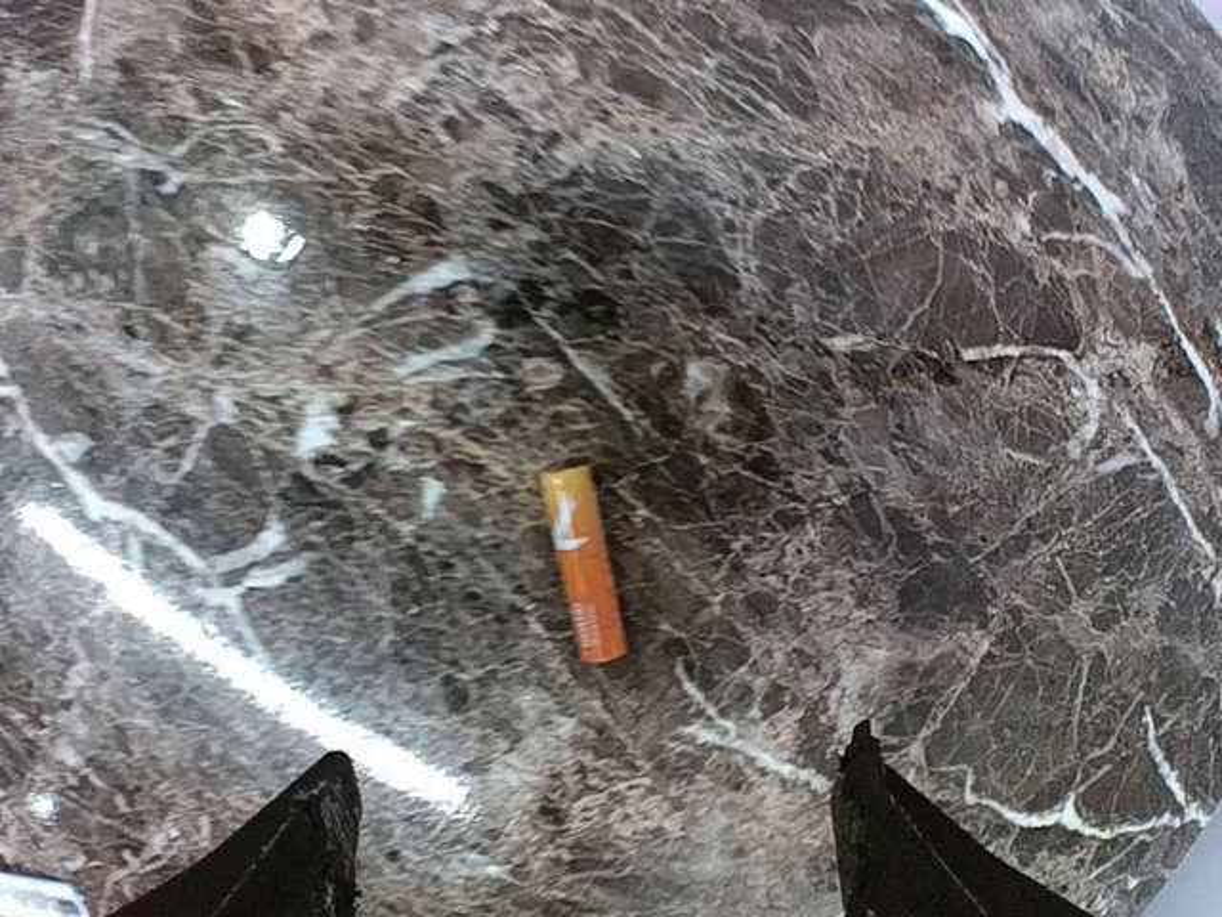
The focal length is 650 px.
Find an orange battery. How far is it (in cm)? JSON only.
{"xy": [579, 539], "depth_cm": 13.6}
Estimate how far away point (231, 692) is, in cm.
14.3
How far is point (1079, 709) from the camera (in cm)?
16.0
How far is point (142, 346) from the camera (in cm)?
13.5
